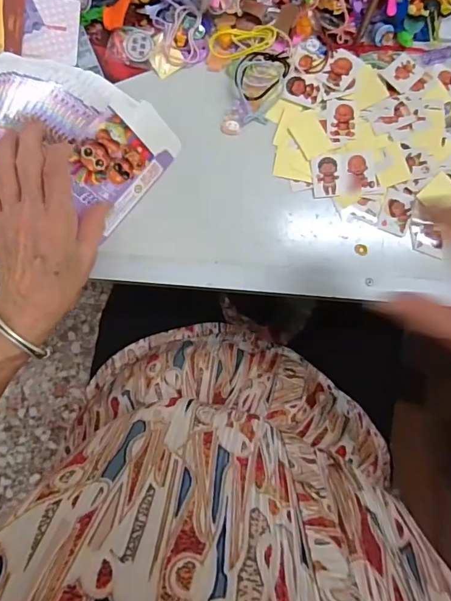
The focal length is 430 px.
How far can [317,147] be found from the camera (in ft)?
1.337

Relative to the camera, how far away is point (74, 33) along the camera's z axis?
388 millimetres

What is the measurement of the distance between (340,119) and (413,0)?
0.465 feet

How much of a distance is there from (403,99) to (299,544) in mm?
390

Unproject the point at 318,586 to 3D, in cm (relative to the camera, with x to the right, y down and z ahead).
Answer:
(4.0, 12.4, 21.1)

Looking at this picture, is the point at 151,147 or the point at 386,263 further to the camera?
the point at 386,263

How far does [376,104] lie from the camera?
1.333 ft

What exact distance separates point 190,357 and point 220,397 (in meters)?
0.049

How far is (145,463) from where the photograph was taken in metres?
0.257

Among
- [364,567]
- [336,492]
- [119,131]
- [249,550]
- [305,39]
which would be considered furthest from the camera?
[305,39]

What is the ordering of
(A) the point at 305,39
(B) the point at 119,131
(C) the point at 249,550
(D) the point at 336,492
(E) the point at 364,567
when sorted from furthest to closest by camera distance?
(A) the point at 305,39
(B) the point at 119,131
(D) the point at 336,492
(E) the point at 364,567
(C) the point at 249,550

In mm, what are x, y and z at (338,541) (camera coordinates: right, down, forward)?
(60, 126, 254)

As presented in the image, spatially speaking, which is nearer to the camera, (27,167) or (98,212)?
(27,167)

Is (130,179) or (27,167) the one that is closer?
(27,167)

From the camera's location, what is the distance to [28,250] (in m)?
0.308

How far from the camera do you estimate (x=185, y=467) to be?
25.6 cm

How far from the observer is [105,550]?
20.4 centimetres

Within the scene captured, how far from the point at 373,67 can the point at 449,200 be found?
15.6 centimetres

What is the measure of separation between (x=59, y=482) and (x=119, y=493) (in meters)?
0.040

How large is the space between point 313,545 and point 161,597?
83mm

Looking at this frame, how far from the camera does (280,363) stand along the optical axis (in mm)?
451

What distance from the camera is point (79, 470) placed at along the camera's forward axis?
25.9cm

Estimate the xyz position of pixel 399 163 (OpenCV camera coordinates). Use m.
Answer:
(0.169, -0.135, 0.405)
